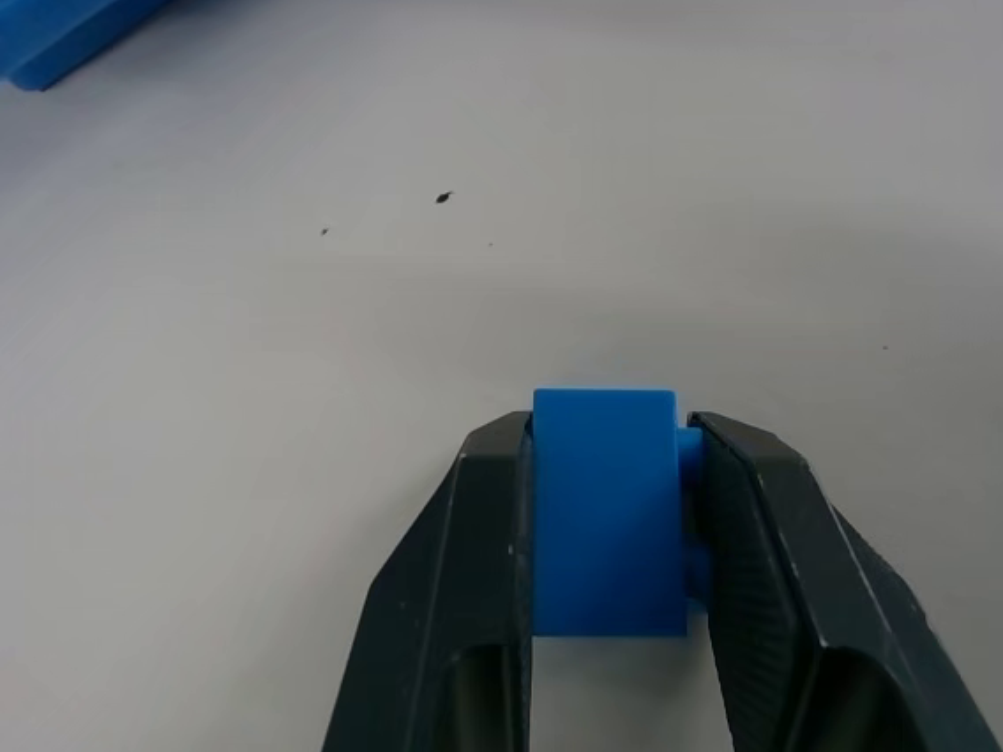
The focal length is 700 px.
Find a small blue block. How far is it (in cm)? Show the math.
Pixel: (606, 509)
Edges: (618, 388), (621, 635)
Apparent span = √((621 − 618)² + (635 − 388)²) = 247 px
Real span ≈ 3.0 cm
Depth = focal length × real span ÷ apparent span = 700 × 3.0 ÷ 247 = 8.5 cm
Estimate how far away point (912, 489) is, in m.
0.097
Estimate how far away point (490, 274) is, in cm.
11.7
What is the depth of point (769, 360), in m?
0.107
